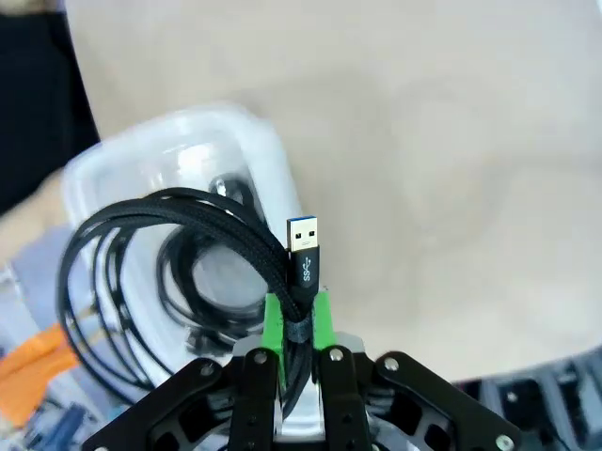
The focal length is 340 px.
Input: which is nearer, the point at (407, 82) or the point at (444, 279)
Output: point at (407, 82)
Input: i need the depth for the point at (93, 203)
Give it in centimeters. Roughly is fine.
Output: 29
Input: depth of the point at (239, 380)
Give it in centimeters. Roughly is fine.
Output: 10
